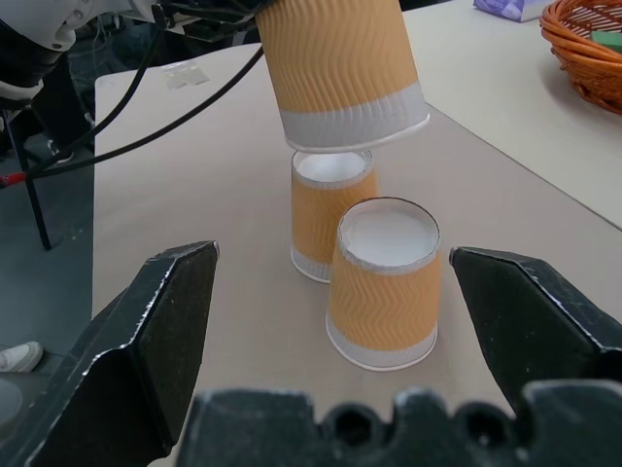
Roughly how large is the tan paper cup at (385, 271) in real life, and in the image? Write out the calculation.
Physical size: about 10.2 cm
Endpoints: (378, 370), (391, 197)
Size in the image = sqrt((391 - 378)^2 + (370 - 197)^2) = 173 px
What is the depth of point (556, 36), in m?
0.42
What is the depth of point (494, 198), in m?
0.33
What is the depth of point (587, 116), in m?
0.41
